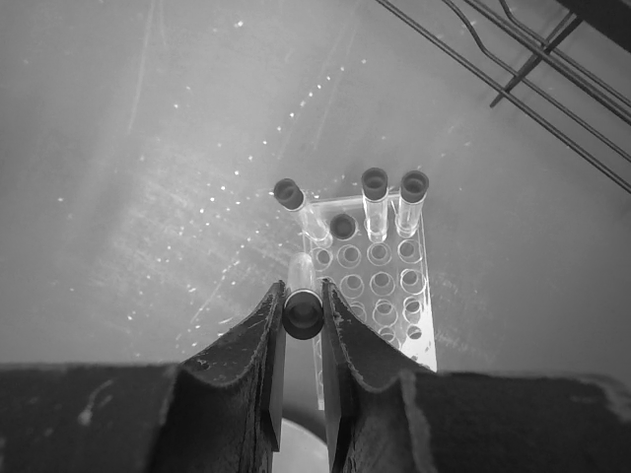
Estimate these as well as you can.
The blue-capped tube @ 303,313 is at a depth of 12.1 cm.
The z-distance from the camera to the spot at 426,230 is 26.7 cm.
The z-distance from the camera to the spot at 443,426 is 3.1 cm.
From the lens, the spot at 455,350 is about 26.4 cm away.
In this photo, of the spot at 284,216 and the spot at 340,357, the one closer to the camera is the spot at 340,357.
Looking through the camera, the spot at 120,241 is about 30.1 cm away.
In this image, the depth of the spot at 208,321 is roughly 29.0 cm.
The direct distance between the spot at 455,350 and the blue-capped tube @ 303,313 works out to 18.2 cm.
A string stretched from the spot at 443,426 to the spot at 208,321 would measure 27.9 cm.
